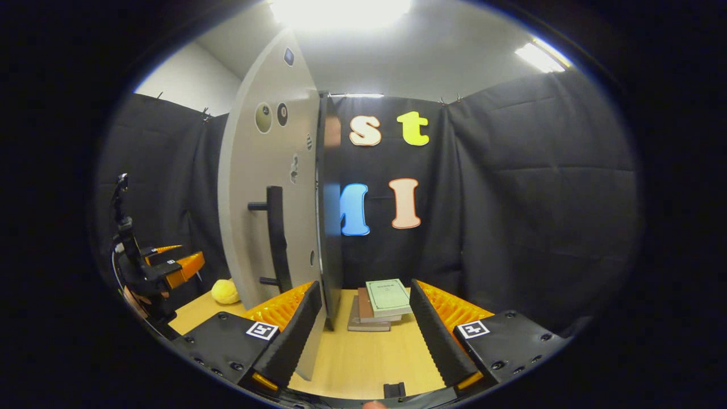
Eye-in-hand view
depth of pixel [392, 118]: 1.011 m
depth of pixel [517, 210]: 0.579 m
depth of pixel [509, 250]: 0.597 m
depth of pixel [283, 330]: 0.068 m
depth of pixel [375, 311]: 0.528 m
